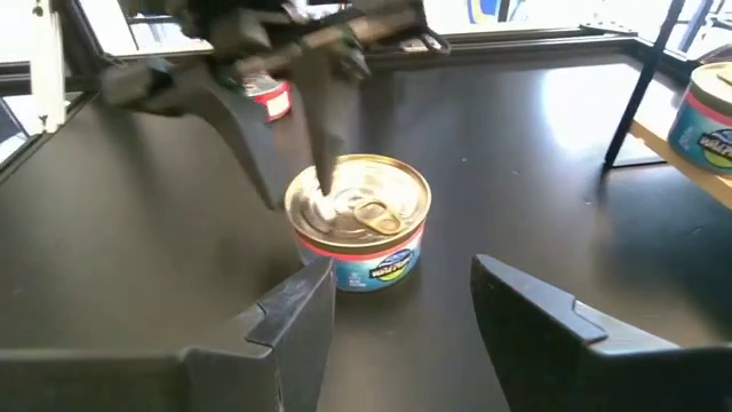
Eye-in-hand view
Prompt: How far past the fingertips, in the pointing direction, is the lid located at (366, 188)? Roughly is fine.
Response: 11 cm.

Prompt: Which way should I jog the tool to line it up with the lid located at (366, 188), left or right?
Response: Left.

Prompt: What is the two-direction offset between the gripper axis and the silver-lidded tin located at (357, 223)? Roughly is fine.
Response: 2 cm left and 2 cm down.

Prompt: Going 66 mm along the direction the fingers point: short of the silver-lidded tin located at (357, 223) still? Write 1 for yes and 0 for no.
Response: 1

